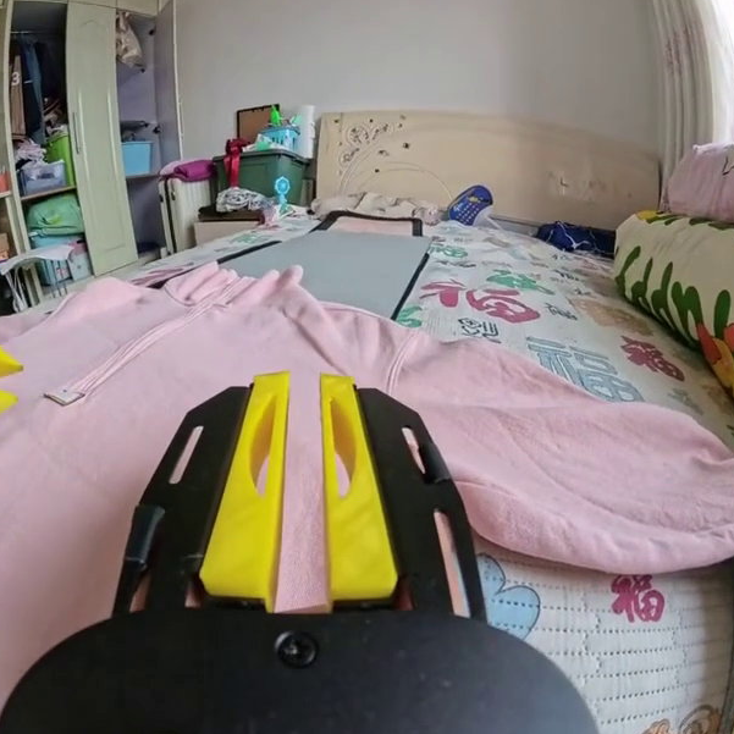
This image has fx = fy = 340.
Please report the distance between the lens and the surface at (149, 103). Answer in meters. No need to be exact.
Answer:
About 2.24 meters from the camera.
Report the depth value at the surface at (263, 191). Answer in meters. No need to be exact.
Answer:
The depth is 2.05 meters.
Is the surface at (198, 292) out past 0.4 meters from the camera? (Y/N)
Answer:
Y
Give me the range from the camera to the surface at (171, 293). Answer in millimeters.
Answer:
The surface at (171, 293) sits about 568 millimeters away.
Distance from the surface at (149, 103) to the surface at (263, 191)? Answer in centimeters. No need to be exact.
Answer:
I get 183 centimeters.
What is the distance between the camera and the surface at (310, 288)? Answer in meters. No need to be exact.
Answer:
It's roughly 0.65 meters from the lens.
